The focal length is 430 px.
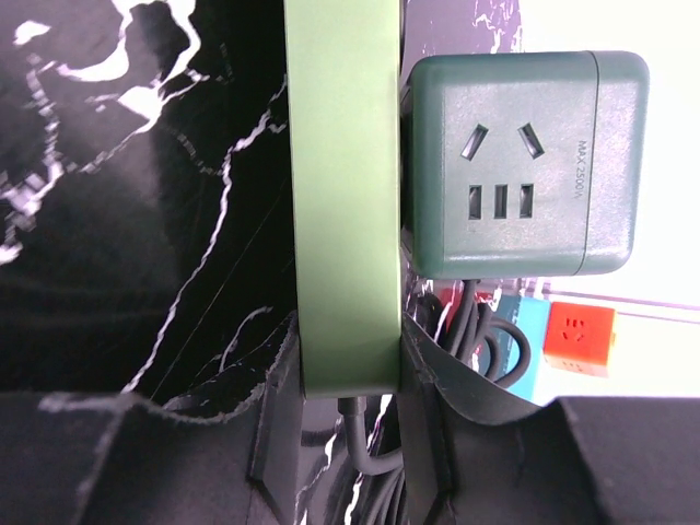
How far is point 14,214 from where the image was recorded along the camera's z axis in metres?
0.083

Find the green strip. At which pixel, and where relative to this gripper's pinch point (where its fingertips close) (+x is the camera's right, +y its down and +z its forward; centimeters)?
(338, 163), offset (-0.2, -4.6, -3.9)

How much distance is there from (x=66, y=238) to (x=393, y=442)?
7.55 inches

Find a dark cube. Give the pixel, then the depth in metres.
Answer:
(513, 163), 0.105 metres

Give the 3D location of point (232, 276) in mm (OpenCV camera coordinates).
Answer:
(-37, 3, 131)

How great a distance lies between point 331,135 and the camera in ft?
0.356

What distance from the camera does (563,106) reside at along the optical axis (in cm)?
10.4

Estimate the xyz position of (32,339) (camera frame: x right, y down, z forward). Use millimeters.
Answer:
(-67, 15, 88)

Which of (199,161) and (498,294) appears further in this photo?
(498,294)

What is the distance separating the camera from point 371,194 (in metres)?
0.112

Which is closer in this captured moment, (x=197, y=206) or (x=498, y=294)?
(x=197, y=206)

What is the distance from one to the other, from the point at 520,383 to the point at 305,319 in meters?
0.366

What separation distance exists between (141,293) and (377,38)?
3.39 inches

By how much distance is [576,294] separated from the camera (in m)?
0.658

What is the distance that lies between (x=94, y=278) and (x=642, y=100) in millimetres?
136

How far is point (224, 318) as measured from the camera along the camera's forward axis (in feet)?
0.425

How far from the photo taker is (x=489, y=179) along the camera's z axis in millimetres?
106

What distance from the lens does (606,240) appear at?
10.9cm

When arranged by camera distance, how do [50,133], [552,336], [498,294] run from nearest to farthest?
1. [50,133]
2. [498,294]
3. [552,336]
